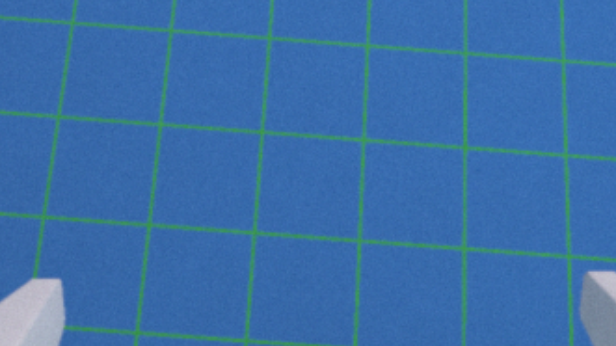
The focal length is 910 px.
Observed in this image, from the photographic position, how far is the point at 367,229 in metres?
0.268

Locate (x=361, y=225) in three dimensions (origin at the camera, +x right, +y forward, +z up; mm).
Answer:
(16, 268, -15)

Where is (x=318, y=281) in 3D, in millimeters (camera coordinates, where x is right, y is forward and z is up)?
(3, 263, -31)

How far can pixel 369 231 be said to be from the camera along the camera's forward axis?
0.879 ft

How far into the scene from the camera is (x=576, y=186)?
0.276 metres

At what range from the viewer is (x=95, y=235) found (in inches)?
10.32

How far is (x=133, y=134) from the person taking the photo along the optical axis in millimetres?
270

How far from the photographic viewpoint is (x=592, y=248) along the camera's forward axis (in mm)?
271

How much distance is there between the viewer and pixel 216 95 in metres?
0.275

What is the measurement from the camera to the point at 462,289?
26.6 centimetres

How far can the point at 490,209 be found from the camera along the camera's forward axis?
0.892 ft

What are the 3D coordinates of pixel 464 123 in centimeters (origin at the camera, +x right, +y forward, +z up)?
(4.7, 27.8, 1.5)
